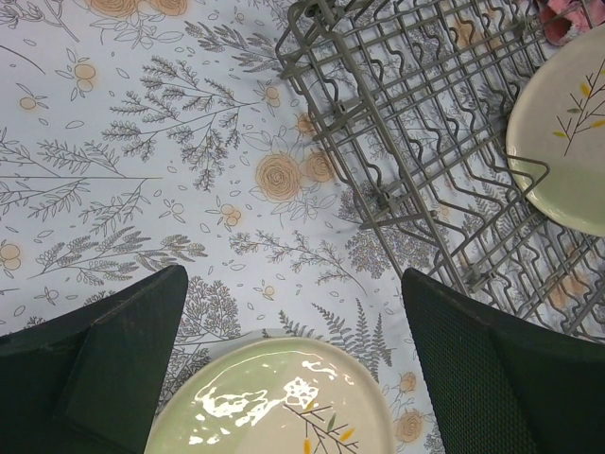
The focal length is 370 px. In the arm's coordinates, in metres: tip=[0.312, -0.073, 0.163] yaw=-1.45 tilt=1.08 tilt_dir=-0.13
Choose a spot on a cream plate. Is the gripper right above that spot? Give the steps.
Cream plate: pixel (290, 394)
Where the gripper would land: (213, 279)
Offset right in the image ≈ 0.064 m
Offset up in the image ≈ -0.089 m
Image right, in the arm's axes = (cos(yaw), sin(yaw)) = (cos(-1.45), sin(-1.45)) = (0.121, -0.993)
Image up, in the arm's axes = (-sin(yaw), cos(yaw)) = (0.993, 0.121)
Move = offset right × image right + offset up × image up = 0.064 × (0.121, -0.993) + (-0.089) × (0.993, 0.121) = (-0.081, -0.074) m
Target = tip + move = (0.312, -0.073) + (-0.081, -0.074) = (0.231, -0.147) m
Length of the move = √((-0.081)² + (-0.074)²) = 0.110 m
Lined up (within 0.02 m)? 0.110 ≥ 0.02, so no
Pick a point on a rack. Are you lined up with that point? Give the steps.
Rack: pixel (410, 84)
Where the gripper would land: (213, 279)
Offset right in the image ≈ 0.186 m
Offset up in the image ≈ 0.193 m
Image right, in the arm's axes = (cos(yaw), sin(yaw)) = (cos(-1.45), sin(-1.45)) = (0.121, -0.993)
Image up, in the arm's axes = (-sin(yaw), cos(yaw)) = (0.993, 0.121)
Move = offset right × image right + offset up × image up = 0.186 × (0.121, -0.993) + 0.193 × (0.993, 0.121) = (0.214, -0.161) m
Target = tip + move = (0.312, -0.073) + (0.214, -0.161) = (0.526, -0.234) m
Length of the move = √(0.214² + (-0.161)²) = 0.268 m
Lined up (within 0.02 m)? 0.268 ≥ 0.02, so no
